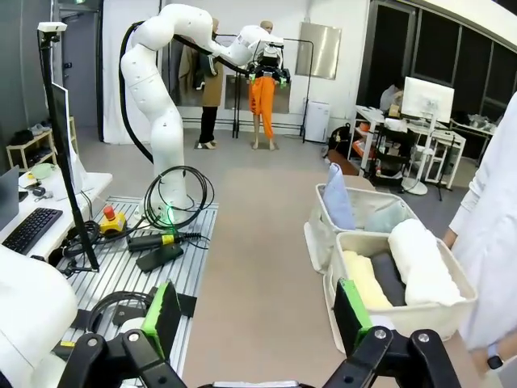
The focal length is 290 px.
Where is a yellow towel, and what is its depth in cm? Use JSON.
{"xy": [359, 267], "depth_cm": 57.8}
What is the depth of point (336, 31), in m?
3.503
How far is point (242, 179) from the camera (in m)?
1.103
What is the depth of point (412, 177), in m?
3.307
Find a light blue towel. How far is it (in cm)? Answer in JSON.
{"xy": [336, 200], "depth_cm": 73.1}
